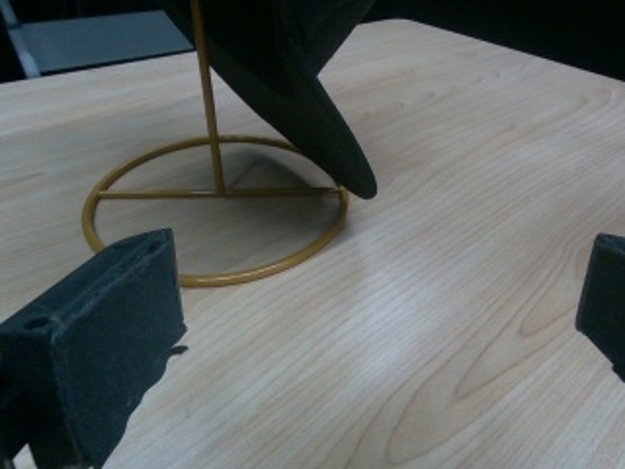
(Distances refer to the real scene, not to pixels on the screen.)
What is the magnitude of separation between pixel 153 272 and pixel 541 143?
0.349 m

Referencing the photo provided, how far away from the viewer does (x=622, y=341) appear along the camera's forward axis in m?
0.077

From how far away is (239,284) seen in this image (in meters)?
0.212

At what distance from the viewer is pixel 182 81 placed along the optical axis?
0.432m

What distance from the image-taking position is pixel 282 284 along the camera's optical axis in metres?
0.212

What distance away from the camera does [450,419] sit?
0.513 feet

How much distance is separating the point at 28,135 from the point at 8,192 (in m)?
0.084

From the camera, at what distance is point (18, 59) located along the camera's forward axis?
4.618 ft

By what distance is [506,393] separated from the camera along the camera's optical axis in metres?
0.164

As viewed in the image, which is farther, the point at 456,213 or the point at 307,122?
the point at 456,213

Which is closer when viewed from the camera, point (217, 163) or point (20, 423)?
point (20, 423)

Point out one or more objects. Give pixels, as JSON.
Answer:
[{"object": "thin gold wire stand", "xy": [219, 194]}]

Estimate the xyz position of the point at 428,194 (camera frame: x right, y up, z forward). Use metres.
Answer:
(0.077, 0.027, 0.277)

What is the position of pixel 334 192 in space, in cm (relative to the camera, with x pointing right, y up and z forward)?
(1.5, 2.7, 27.3)

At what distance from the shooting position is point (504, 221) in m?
0.255

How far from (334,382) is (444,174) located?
0.184 metres

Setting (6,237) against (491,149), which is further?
(491,149)

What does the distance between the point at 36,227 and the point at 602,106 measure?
49.4cm
